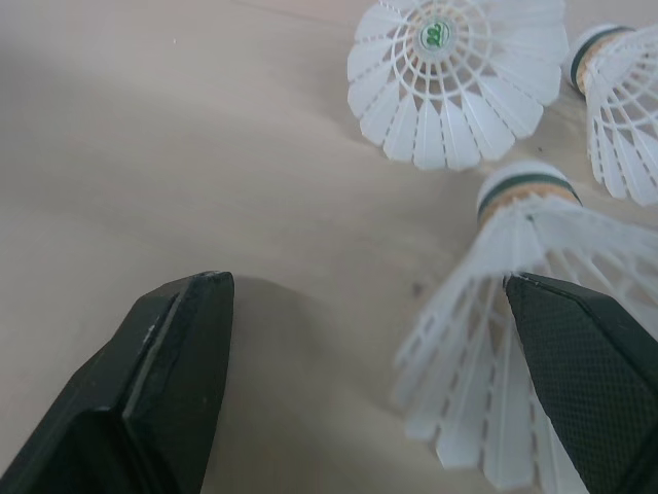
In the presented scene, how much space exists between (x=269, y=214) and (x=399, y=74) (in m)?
0.064

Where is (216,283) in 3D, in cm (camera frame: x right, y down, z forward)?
(-2.3, 0.7, 8.3)

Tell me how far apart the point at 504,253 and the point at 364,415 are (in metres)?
0.050

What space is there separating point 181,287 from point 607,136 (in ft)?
0.437

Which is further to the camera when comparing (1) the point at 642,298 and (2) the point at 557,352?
(1) the point at 642,298

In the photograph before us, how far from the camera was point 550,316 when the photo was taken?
0.259 feet

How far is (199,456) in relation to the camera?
0.230 feet

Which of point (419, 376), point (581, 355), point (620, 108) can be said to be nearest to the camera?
point (581, 355)

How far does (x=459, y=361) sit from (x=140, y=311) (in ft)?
0.227

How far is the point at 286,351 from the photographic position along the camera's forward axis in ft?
0.307

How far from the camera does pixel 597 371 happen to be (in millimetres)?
65

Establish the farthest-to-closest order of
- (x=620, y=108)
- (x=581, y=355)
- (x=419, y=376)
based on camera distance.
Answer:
(x=620, y=108)
(x=419, y=376)
(x=581, y=355)

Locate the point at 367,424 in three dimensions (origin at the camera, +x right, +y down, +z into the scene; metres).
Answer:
(0.008, 0.037, 0.085)

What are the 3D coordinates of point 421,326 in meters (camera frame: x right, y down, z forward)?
(0.022, 0.019, 0.098)

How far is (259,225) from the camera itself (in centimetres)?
11.3

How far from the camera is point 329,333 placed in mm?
96

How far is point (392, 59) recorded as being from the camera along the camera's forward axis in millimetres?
131

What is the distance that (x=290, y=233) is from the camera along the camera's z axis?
0.368 feet

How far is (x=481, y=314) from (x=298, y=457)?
0.170 ft

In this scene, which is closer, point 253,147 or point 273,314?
point 273,314

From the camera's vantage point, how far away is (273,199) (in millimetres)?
118

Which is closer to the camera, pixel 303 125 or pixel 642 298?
pixel 642 298

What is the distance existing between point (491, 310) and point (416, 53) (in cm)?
8.7
